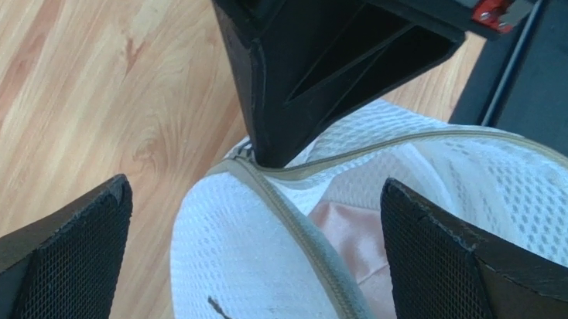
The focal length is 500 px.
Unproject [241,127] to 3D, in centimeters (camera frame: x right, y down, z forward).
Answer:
(-2.8, -2.1, 32.0)

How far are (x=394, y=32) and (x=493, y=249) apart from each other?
0.06 meters

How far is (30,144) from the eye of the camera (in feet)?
1.04

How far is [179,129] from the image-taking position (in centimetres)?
31.9

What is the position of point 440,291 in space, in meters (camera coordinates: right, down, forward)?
(0.031, 0.026, 0.104)

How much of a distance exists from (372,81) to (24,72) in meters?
0.26

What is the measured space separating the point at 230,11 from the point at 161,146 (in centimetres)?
23.2

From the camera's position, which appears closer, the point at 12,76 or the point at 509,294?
the point at 509,294

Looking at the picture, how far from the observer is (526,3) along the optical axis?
0.12 metres

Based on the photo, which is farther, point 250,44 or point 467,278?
point 250,44

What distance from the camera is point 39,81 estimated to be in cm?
31.7

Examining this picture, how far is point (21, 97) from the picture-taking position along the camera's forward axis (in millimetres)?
317

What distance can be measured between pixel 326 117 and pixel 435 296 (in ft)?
0.25

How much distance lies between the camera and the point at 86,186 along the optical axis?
31.8 centimetres

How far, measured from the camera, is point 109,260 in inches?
5.00

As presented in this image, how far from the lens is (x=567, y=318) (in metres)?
0.06

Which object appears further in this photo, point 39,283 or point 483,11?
point 483,11

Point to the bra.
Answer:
[342,243]
